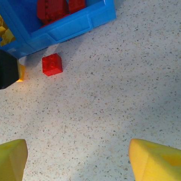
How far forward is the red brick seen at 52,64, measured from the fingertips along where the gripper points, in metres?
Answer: 0.185 m along the approach axis.
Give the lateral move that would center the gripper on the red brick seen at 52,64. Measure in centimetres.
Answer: Best guess: 4.3 cm to the left.
